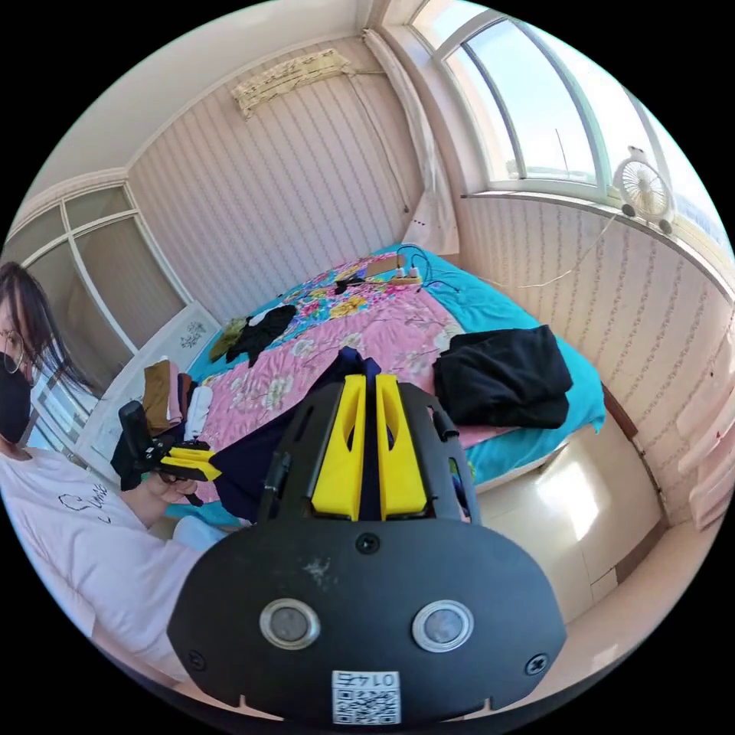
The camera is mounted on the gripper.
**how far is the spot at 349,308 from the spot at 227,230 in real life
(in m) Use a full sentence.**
As the crow flies, the spot at 227,230 to the spot at 349,308 is 1.62 m.

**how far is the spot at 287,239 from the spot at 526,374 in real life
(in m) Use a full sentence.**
As the crow flies, the spot at 526,374 to the spot at 287,239 is 2.10 m.

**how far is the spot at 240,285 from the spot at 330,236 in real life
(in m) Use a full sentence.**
As the crow flies, the spot at 330,236 to the spot at 240,285 is 1.04 m.

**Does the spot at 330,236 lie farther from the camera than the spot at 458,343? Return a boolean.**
True

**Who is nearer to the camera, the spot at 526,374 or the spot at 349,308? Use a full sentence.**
The spot at 526,374 and the spot at 349,308 differ in depth, and the closer of them is the spot at 526,374.

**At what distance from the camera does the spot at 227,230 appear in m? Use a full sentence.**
The camera sees the spot at 227,230 at a depth of 1.52 m.

